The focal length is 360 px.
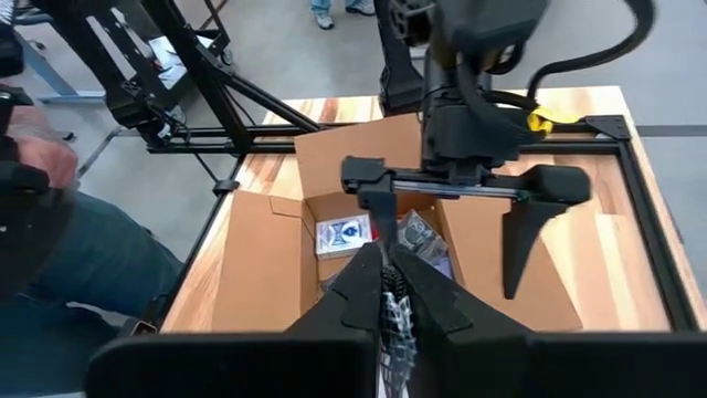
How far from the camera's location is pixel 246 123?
0.851m

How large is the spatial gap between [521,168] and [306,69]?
2.150 metres

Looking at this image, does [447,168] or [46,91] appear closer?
[447,168]

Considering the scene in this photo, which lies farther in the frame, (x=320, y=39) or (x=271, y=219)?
(x=320, y=39)

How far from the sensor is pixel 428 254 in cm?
54.0

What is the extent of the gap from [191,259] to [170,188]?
5.483 feet

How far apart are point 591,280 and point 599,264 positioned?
1.13 inches

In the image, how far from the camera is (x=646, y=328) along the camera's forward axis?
17.44 inches

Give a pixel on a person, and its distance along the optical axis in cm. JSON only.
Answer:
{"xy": [99, 254], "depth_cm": 78.3}

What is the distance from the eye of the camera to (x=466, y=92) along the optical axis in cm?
22.2

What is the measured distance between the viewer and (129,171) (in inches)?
91.63

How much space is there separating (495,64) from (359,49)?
2481mm

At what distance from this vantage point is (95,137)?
270.2 centimetres

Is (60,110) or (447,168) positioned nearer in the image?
(447,168)

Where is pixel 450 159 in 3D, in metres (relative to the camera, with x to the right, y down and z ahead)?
(0.071, -0.027, 0.258)

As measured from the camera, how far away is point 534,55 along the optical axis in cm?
210.7

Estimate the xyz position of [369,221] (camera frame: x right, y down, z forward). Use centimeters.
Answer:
(3.0, 4.0, 59.6)

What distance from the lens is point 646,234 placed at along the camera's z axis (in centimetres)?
50.9
